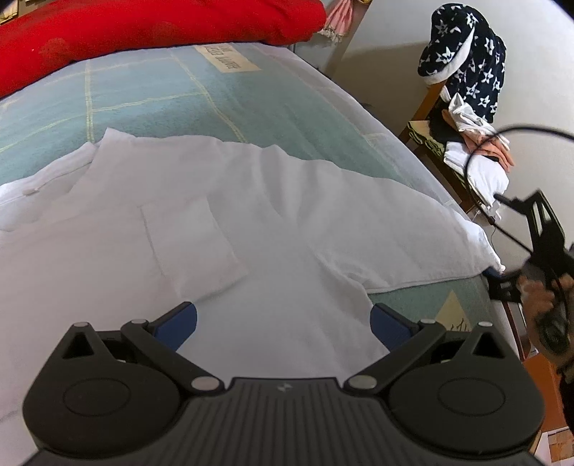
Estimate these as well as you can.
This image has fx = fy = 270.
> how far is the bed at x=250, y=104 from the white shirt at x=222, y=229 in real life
21.1 cm or so.
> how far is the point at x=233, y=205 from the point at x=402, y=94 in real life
141.0 cm or so.
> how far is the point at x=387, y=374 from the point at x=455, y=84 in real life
104.2 cm or so.
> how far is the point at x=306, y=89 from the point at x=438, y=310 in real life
38.4 cm or so.
